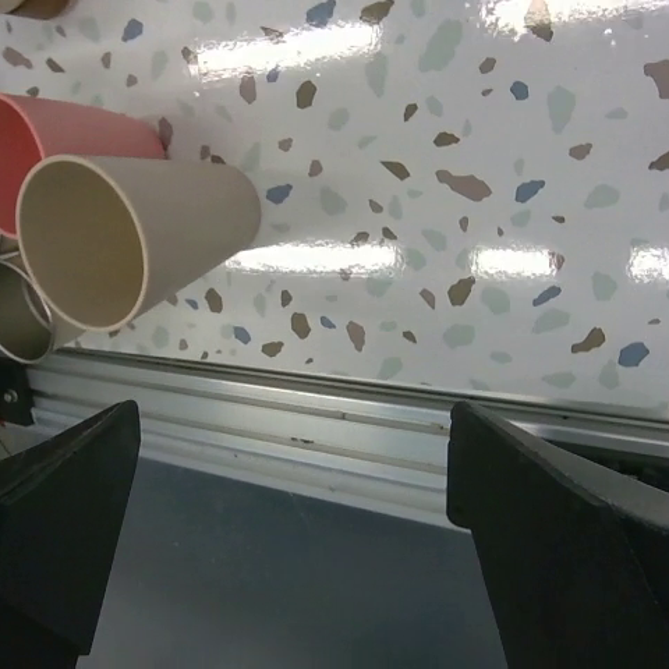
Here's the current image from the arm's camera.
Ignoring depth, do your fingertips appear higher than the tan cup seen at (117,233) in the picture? No
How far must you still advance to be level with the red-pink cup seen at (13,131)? Approximately 21.7 cm
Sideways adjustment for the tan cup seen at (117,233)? 10.5 cm to the left
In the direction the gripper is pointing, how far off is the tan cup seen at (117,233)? Approximately 17.4 cm
